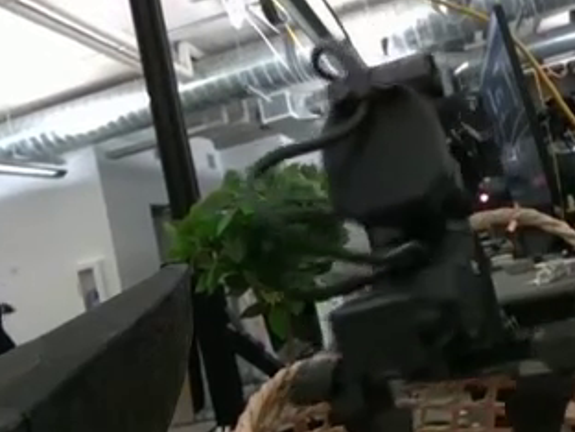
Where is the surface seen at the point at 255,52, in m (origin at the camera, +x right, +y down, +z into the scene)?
(-0.263, -1.372, 5.007)

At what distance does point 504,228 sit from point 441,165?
18.0 centimetres

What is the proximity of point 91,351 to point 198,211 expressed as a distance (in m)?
0.61

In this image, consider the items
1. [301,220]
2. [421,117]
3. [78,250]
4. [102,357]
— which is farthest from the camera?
[78,250]

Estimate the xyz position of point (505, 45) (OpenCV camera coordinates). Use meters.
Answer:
(0.403, -0.314, 1.058)

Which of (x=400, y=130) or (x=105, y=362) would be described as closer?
(x=105, y=362)

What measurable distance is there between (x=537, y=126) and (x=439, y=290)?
0.82 m

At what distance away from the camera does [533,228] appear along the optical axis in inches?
16.86

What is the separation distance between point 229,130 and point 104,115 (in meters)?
1.13

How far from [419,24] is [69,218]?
357.9 centimetres

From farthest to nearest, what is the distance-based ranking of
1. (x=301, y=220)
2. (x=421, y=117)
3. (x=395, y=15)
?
(x=395, y=15) → (x=301, y=220) → (x=421, y=117)

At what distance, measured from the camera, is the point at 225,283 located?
2.243ft

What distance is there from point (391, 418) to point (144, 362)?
278mm

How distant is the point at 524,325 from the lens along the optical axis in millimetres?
298

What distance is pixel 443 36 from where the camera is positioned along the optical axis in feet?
15.56

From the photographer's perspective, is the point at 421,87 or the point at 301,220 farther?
the point at 301,220

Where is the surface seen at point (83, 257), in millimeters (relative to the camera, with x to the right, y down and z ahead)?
(-1842, 370, 5662)

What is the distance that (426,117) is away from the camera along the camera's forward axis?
283 mm

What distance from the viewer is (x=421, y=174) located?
0.913ft

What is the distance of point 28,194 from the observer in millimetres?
5701

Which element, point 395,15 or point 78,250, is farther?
point 78,250

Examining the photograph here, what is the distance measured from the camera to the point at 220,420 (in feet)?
2.67

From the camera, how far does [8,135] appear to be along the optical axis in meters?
5.38
